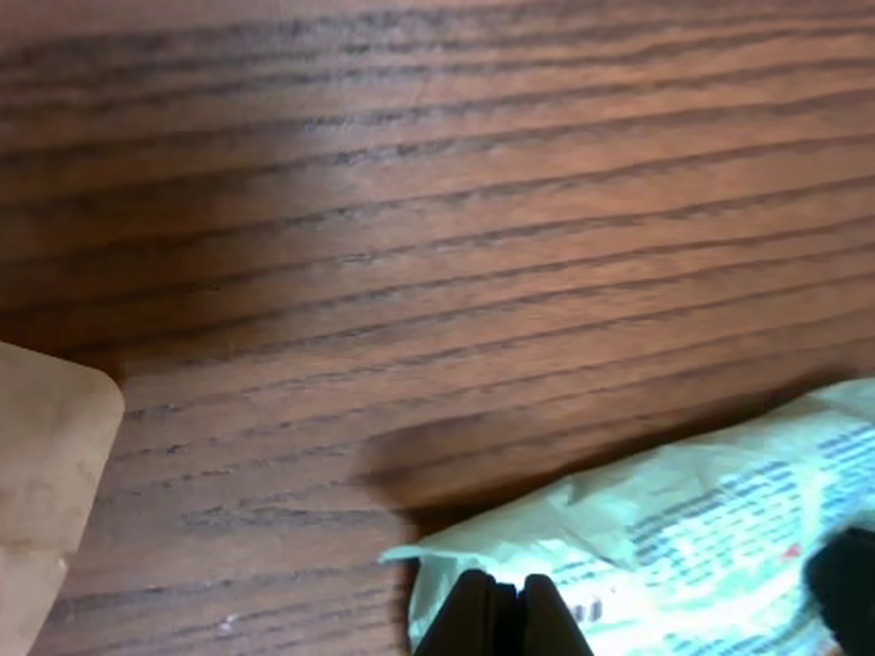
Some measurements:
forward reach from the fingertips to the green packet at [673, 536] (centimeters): 4
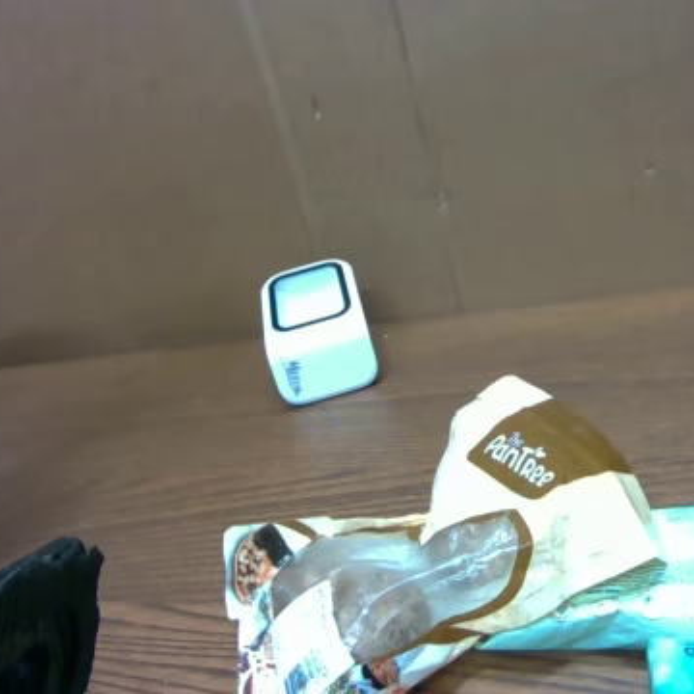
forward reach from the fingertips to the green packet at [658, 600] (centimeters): 12
